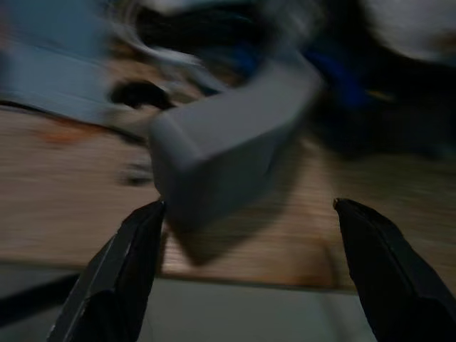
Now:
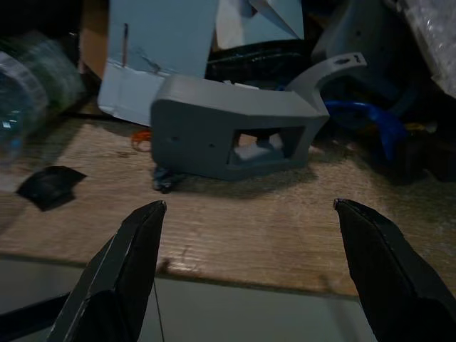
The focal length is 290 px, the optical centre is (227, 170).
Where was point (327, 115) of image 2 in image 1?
moved
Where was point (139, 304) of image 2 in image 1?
on the gripper
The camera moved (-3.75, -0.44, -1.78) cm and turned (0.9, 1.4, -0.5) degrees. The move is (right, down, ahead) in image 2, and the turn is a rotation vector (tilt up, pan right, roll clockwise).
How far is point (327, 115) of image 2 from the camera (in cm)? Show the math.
In image 1: it moved, so can't triangulate
Estimated depth: about 17.8 cm
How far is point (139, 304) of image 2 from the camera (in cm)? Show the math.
In image 1: it moves with the camera, so can't triangulate
Estimated depth: about 7.7 cm
